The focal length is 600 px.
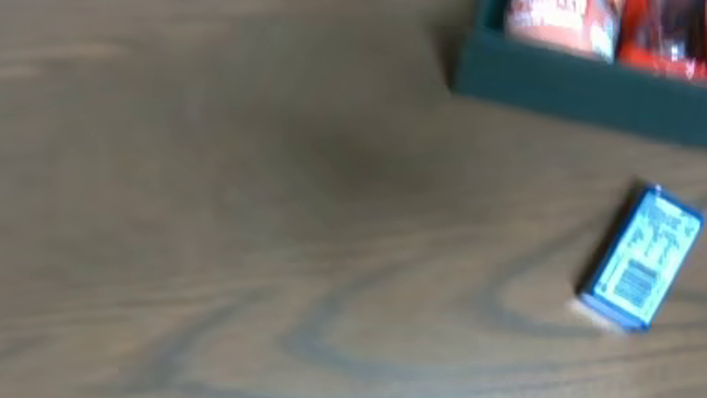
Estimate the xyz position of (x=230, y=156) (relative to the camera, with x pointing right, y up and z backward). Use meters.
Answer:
(-0.080, 0.027, -0.393)

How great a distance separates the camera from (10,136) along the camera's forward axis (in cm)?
40.7

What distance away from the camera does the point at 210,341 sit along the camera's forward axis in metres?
0.36

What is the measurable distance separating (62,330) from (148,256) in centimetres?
7.0

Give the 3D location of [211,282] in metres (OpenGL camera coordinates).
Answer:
(-0.088, -0.052, -0.372)

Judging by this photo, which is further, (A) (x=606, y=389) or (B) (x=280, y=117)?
(B) (x=280, y=117)

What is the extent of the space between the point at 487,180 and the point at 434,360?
0.12m

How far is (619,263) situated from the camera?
1.107 feet

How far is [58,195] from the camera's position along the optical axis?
15.51 inches

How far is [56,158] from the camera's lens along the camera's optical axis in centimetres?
40.1

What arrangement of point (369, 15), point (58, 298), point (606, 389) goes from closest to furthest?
1. point (606, 389)
2. point (58, 298)
3. point (369, 15)

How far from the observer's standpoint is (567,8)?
1.053ft

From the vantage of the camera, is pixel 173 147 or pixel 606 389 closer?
pixel 606 389

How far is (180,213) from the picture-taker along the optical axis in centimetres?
38.5

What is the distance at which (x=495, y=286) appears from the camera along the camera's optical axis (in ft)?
1.18

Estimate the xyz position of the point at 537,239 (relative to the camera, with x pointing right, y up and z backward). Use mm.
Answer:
(113, -25, -367)

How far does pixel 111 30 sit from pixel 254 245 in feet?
0.60

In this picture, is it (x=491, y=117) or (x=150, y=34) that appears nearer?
(x=491, y=117)

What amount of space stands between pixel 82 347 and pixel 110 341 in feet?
0.06

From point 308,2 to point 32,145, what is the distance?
0.21m

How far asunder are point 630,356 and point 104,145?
0.36 m

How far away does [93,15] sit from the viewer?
42.6 centimetres

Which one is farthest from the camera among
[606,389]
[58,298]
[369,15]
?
[369,15]
